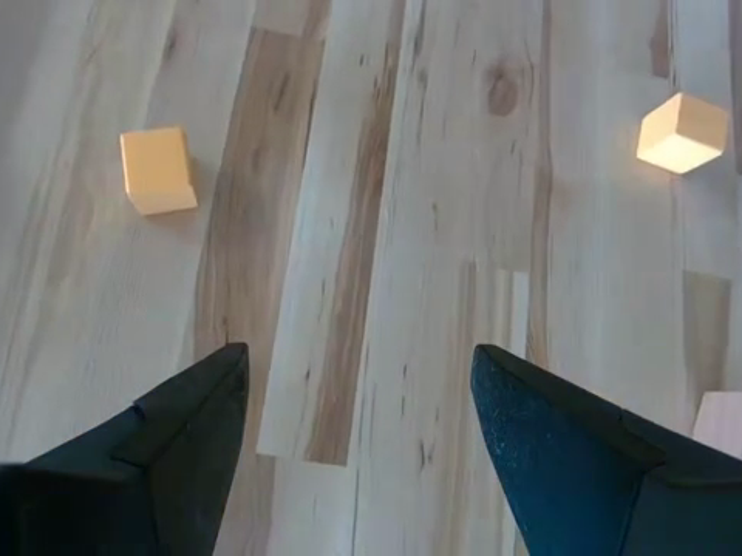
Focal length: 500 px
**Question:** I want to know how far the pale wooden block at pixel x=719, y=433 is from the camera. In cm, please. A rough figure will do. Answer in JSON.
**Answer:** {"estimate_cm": 25}

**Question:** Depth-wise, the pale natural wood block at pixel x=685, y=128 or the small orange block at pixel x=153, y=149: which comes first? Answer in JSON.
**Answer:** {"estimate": "small orange block"}

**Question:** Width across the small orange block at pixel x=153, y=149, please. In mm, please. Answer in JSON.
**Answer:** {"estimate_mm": 28}

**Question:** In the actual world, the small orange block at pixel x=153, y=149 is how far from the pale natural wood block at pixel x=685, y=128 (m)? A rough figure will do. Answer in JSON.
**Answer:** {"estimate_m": 0.28}

